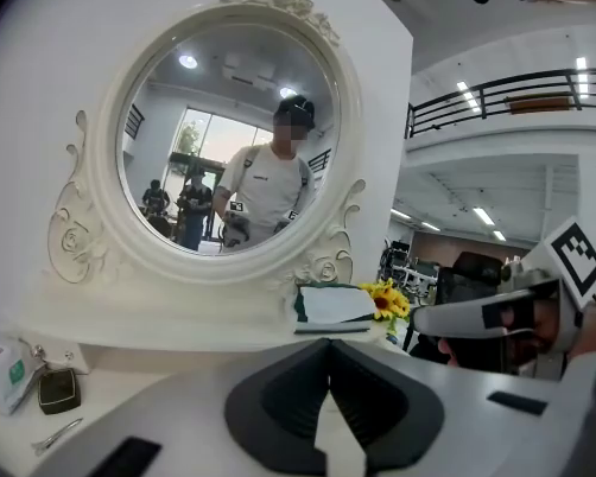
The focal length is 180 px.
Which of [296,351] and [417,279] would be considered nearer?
[296,351]

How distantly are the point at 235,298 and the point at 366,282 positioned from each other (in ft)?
1.214

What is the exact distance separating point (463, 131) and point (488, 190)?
1.530m

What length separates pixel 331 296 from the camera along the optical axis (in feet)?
1.062

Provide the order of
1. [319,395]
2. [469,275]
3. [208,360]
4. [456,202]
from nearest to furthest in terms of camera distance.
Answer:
[319,395] < [208,360] < [469,275] < [456,202]

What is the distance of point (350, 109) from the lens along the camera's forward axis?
36.1 centimetres

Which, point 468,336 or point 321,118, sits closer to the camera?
point 468,336

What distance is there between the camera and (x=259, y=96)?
1.108ft

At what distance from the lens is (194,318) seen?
27.7 centimetres

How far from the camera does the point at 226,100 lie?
1.040 ft

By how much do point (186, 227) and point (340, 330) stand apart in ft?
1.131

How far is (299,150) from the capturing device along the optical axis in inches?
14.87

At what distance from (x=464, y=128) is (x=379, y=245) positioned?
100.00 inches

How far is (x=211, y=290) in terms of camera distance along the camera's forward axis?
1.034ft

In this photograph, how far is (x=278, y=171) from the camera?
0.370 meters

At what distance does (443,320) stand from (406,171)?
3.175 m

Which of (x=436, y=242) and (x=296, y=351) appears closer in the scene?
(x=296, y=351)

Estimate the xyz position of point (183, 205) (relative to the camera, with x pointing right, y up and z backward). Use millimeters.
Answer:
(-215, 63, -317)

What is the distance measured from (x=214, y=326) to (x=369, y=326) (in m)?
0.288

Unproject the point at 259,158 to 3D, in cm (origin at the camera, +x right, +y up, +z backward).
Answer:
(-8.1, 16.3, -35.7)

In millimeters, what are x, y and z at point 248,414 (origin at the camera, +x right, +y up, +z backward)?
(-17, -53, -40)

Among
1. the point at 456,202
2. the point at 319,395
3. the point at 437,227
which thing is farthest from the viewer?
the point at 437,227

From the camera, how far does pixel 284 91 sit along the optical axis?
13.82 inches
